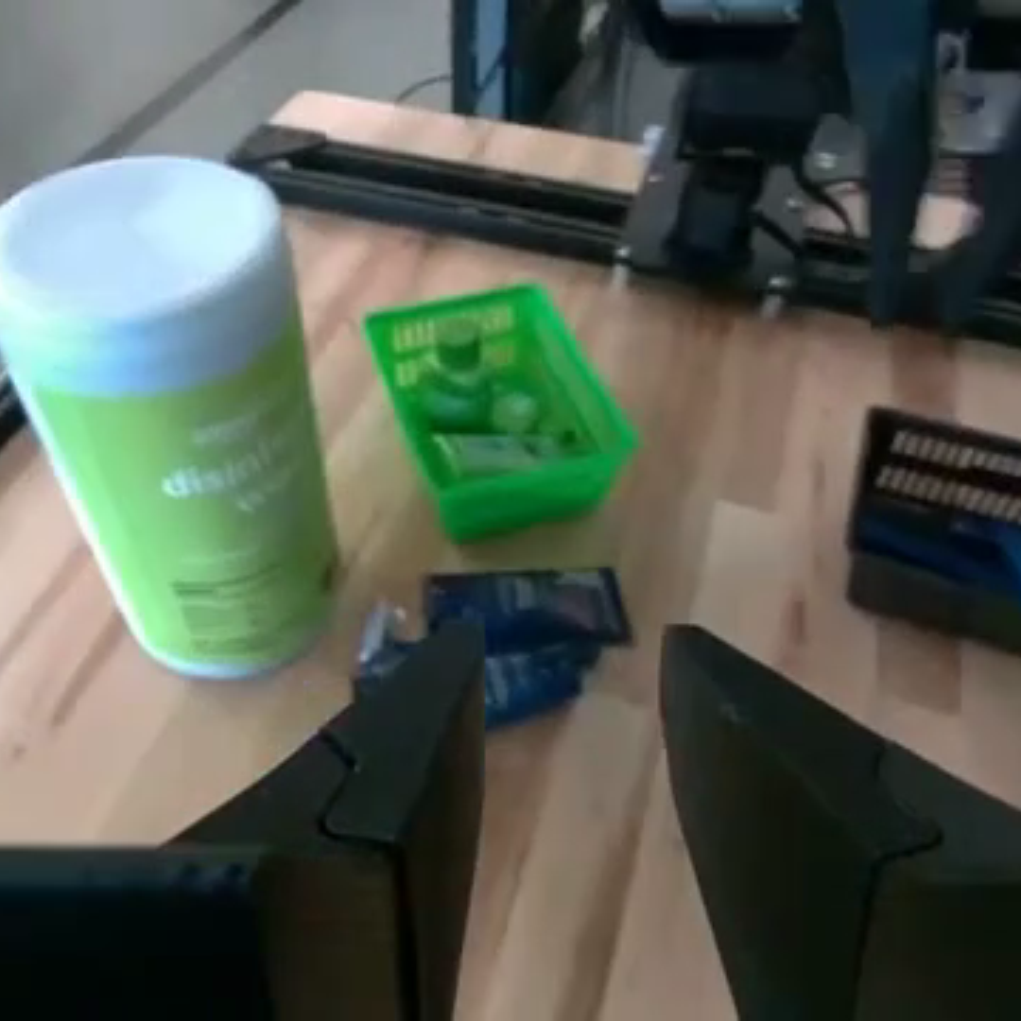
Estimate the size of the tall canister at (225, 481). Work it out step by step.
Actual size ≈ 22.5 cm
Opposite edges: (90, 166), (299, 653)
Size in pixels = √((299 - 90)² + (653 - 166)²) = 530 px
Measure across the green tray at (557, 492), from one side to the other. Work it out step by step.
Actual size ≈ 11.1 cm
Opposite edges: (407, 439), (591, 372)
Size in pixels = √((591 - 407)² + (439 - 372)²) = 196 px
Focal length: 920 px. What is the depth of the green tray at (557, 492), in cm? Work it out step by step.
Depth = focal length · actual size / size in pixels = 920 · 11.1 / 196 = 52.1 cm
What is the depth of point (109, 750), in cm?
41.5
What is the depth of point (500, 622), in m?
0.44
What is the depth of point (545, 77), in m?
2.04
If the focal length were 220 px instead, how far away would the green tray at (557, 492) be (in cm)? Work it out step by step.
Depth = focal length · actual size / size in pixels = 220 · 11.1 / 196 = 12.5 cm
